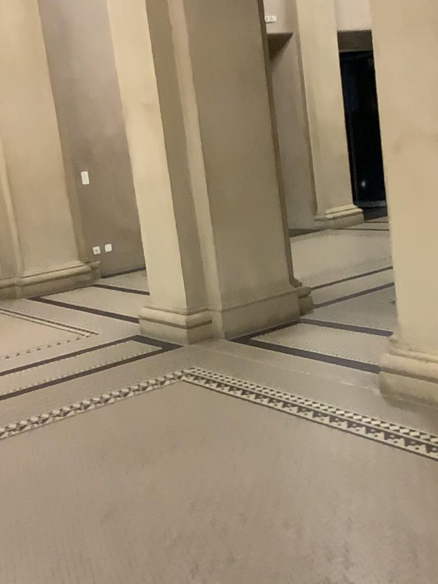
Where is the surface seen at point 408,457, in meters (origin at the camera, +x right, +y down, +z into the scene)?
(0.78, 0.68, 3.43)

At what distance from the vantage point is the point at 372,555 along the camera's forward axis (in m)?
2.70

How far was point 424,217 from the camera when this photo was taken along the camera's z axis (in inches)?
156

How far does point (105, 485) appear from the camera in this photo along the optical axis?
3.56 meters

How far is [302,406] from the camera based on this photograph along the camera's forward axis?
4.23 m

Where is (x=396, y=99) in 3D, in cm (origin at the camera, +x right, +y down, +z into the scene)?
(85, -92, 394)

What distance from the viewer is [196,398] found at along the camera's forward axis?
4573mm

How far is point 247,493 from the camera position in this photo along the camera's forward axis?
10.8 ft

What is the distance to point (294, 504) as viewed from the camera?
314 centimetres

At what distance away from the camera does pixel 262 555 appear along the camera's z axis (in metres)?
2.80

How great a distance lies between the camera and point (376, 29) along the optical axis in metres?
3.93
